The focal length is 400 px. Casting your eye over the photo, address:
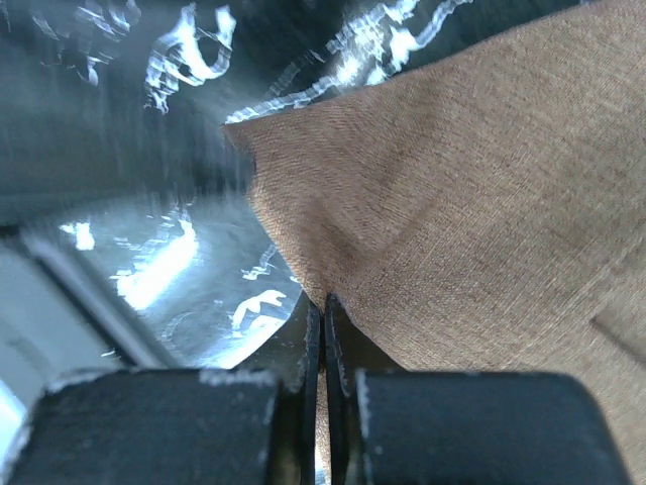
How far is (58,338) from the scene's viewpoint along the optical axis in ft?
0.857

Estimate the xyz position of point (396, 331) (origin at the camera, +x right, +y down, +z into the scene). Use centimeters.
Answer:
(2.8, 3.4, 15.8)

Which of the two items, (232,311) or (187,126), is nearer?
(187,126)

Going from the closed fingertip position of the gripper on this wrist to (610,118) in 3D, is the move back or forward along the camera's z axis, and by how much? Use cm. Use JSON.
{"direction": "back", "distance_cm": 2.5}

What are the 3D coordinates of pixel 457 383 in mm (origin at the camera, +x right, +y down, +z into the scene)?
(11, 12, 33)

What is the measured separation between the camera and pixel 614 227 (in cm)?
13.2

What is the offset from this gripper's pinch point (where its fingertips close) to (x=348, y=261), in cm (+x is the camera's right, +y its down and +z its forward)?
(1.0, -1.4, 0.1)

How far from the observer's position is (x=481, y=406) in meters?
0.032

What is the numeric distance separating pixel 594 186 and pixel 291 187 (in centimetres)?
10.3

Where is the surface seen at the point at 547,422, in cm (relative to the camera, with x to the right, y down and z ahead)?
(1.8, 1.4, 3.1)

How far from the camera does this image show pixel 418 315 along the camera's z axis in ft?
0.511

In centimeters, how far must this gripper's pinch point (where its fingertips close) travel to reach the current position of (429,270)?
4.2

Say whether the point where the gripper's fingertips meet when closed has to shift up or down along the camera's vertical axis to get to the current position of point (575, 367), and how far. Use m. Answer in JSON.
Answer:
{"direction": "down", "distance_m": 0.025}

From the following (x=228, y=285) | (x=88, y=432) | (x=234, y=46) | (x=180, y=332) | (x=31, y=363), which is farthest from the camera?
(x=31, y=363)

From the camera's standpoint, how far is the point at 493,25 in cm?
13.2

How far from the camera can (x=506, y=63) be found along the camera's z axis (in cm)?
13.1

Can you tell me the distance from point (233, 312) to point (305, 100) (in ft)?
0.369

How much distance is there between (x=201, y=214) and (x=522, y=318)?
0.150 m

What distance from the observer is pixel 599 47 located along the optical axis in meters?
0.122

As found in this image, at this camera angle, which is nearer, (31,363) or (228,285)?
(228,285)

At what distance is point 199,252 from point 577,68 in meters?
0.176

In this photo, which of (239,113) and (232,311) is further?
(232,311)

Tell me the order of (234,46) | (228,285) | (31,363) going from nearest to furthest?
(234,46) → (228,285) → (31,363)

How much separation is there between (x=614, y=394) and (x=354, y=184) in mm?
123

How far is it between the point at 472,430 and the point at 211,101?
0.176 m

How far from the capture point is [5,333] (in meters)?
0.276

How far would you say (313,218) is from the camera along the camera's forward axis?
0.143 metres
